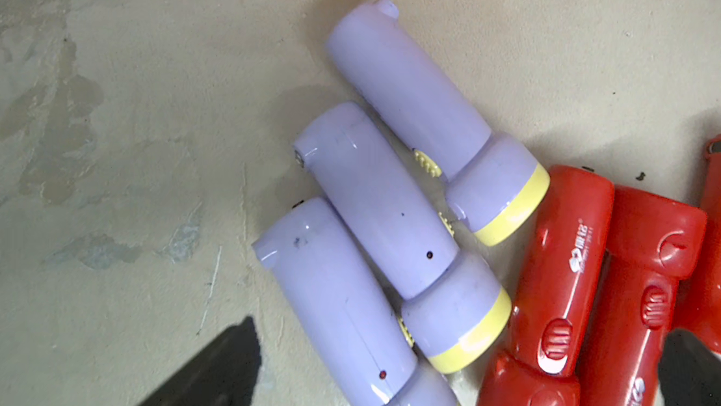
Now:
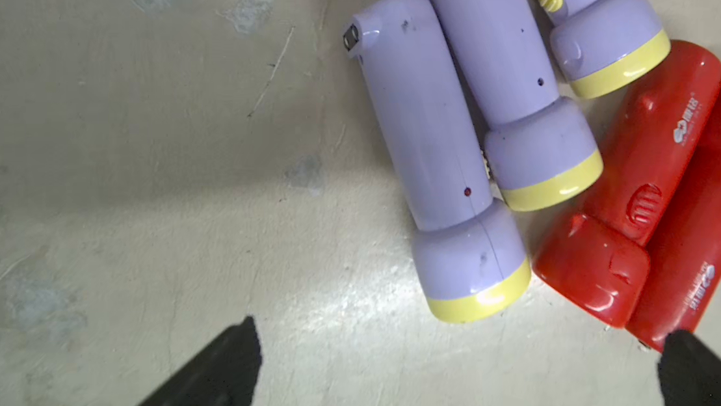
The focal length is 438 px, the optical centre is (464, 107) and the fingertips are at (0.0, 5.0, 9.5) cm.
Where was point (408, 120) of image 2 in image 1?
[319, 323]
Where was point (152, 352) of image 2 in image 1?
out of view
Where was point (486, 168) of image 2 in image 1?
[407, 338]
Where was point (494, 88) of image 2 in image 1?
[395, 268]
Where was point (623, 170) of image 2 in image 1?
[532, 308]
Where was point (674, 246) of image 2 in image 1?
[600, 366]
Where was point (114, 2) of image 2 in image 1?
[69, 270]
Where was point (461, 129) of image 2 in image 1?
[369, 316]
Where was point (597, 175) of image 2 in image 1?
[505, 321]
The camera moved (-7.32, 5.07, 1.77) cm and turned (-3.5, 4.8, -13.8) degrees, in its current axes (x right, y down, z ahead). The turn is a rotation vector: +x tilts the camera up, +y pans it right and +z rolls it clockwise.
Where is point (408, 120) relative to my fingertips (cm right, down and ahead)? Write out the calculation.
In image 1: (319, 323)
Lens distortion: small
Without the rotation = (319, 323) rotated by (3.5, -4.8, 13.8) degrees = (236, 253)
Shift in x = 236 - 408 = -172 px
Pixels from centre = 236 - 464 = -228 px
Depth = (focal length · move right - pixels from centre · move ahead) / shift = (438 · (-7.32) - (-228) · 1.77) / (-172) = (-3206.16 - (-403.56)) / (-172) = -2802.6 / (-172) = 16.3 cm
Right of the camera = (x - centre x) · depth / focal length = (408 - 464) · 16.3 / 438 = -2.1 cm
Down from the camera = (y - centre y) · depth / focal length = (120 - 107) · 16.3 / 438 = 0.5 cm
Offset = (right, down, depth) - fingertips = (-2.1, 0.5, 16.3) - (0.0, 5.0, 9.5) = (-2.1, -4.5, 6.8) cm
If I closed now, would that point be between the fingertips? no
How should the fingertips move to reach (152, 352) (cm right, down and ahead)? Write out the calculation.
In image 1: out of view, so can't triangulate
Estimated depth ≈ 17.6 cm
Right of the camera ≈ -12.5 cm
Down from the camera ≈ 9.3 cm
Offset = (right, down, depth) - fingertips = (-12.5, 9.3, 17.6) - (0.0, 5.0, 9.5) = (-12.5, 4.3, 8.1) cm
If I closed now, would that point be between the fingertips? no
